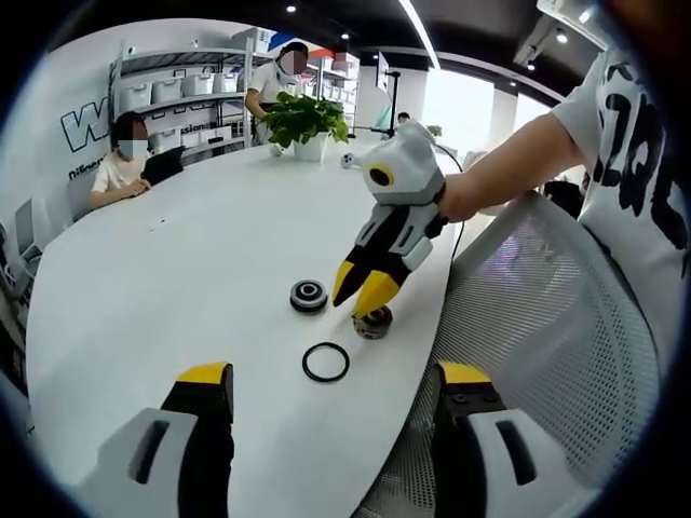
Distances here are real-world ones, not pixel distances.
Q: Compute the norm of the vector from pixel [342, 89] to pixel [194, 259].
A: My estimate is 4617 millimeters.
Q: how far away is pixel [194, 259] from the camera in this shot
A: Approximately 319 millimeters.
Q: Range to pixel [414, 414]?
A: It's about 179 millimeters away.
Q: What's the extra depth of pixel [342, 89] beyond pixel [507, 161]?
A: Depth difference is 3282 millimeters.
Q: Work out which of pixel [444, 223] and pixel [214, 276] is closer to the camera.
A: I'd say pixel [444, 223].
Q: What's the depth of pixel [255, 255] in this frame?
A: Its depth is about 342 millimeters.
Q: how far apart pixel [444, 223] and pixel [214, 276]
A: Straight line: 311 millimeters.
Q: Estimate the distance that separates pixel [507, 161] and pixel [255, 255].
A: About 391 millimeters, straight-line.
